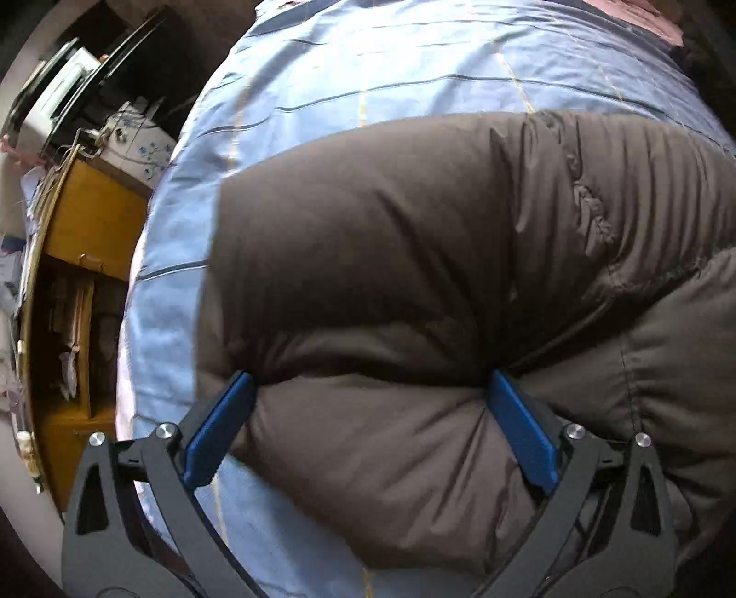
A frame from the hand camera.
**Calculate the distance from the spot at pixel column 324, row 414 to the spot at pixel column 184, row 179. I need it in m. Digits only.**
0.33

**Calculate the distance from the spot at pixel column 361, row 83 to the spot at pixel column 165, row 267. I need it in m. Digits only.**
0.29

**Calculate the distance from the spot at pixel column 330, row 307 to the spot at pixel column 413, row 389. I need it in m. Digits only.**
0.05

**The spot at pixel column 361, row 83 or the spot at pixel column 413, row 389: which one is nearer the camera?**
spot at pixel column 413, row 389

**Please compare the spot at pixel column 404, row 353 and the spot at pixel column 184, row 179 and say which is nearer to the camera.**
spot at pixel column 404, row 353

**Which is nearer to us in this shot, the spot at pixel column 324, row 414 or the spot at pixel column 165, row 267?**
spot at pixel column 324, row 414

